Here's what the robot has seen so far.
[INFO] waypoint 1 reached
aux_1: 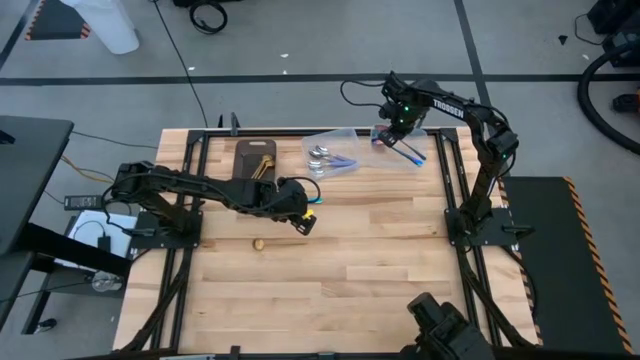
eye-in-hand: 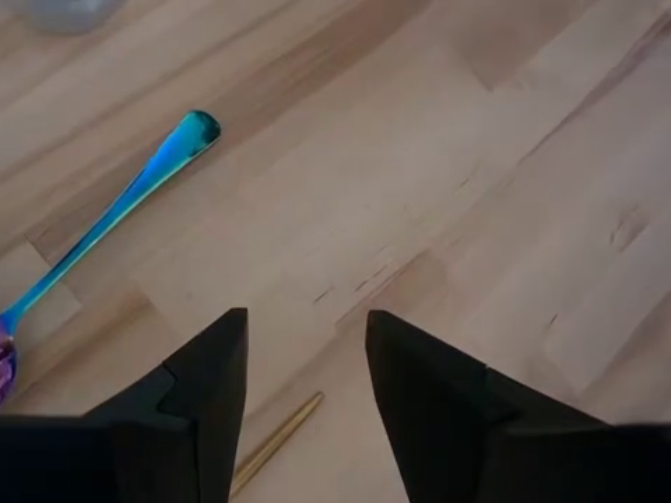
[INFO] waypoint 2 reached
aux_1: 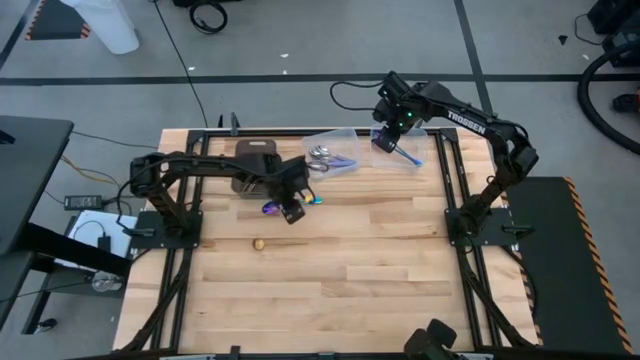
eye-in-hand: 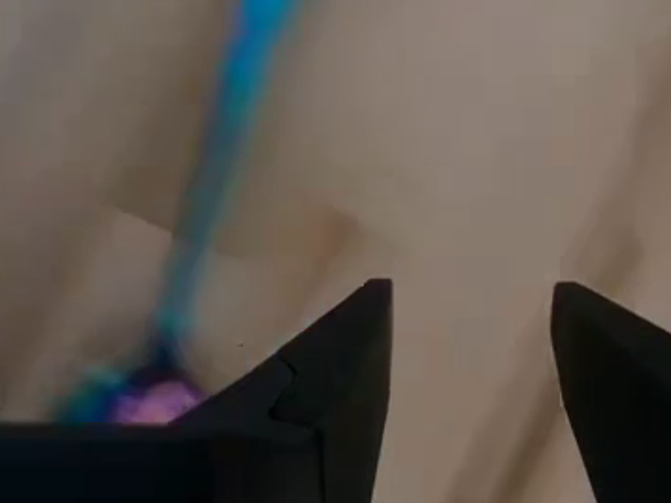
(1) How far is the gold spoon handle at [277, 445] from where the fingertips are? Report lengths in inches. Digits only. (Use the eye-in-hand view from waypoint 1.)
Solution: 5.6
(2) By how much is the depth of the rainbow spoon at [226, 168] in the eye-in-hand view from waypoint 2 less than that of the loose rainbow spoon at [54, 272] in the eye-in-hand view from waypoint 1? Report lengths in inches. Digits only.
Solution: 1.7
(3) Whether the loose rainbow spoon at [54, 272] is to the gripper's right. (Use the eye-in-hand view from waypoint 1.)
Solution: no
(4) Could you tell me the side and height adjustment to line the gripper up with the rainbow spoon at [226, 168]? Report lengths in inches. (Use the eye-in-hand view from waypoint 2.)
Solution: left 2.6; up 0.3
